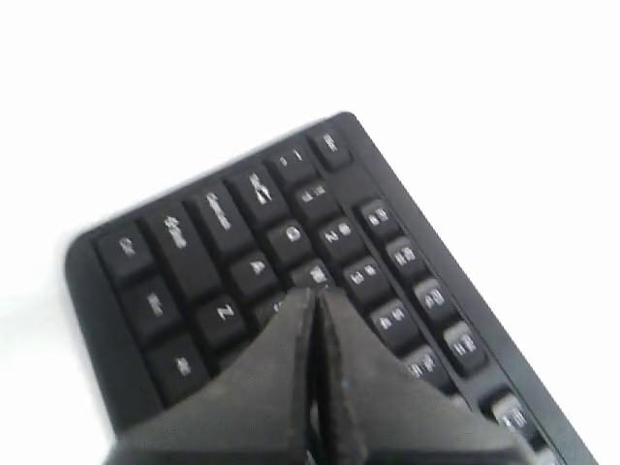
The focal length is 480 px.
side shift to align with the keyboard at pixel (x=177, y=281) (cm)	left 5
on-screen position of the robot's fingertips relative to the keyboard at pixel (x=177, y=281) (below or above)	below
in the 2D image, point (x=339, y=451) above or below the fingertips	below
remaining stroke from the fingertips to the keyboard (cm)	6
